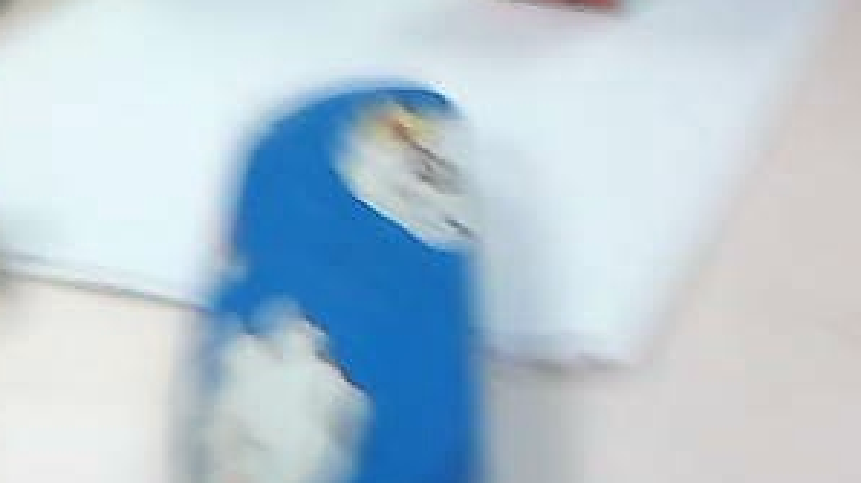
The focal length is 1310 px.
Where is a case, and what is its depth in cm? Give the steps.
Pixel: (339, 331)
Opposite edges: (195, 336), (483, 336)
Size in the image = 483 - 195 = 288 px
True size ≈ 6.3 cm
Distance from the camera = focal length * true size / size in the image = 1310 * 6.3 / 288 = 28.7 cm
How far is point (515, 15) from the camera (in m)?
0.436
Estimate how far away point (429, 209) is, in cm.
30.2
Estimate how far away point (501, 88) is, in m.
0.402
